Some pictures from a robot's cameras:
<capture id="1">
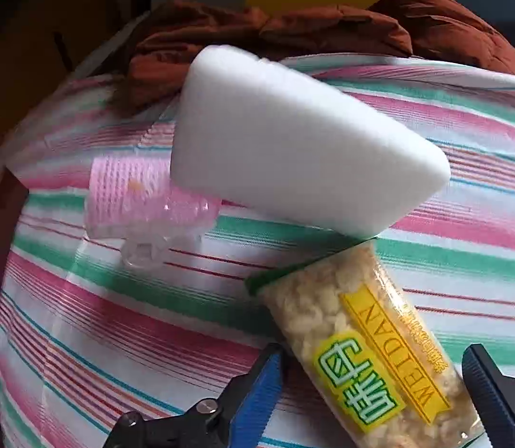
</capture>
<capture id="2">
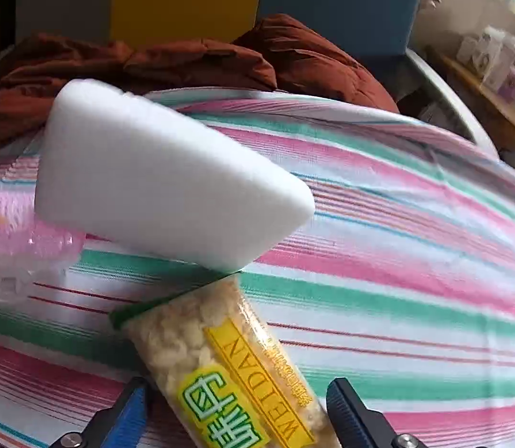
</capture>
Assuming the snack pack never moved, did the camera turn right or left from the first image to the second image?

right

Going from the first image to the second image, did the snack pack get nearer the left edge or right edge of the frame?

left edge

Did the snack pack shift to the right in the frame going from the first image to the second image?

no

